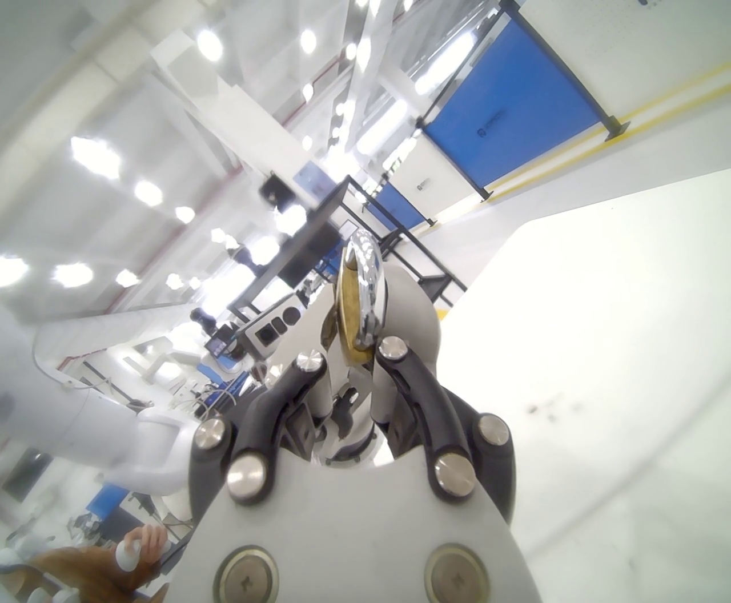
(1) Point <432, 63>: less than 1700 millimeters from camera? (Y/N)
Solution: N
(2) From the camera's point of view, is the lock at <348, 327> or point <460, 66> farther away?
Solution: point <460, 66>
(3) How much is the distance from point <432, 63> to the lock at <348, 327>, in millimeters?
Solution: about 5262 millimeters
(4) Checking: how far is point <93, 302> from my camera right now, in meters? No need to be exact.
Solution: about 3.42 meters
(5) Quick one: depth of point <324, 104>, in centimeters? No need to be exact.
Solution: about 388 centimeters
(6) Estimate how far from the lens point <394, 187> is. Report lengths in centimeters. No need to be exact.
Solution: about 389 centimeters
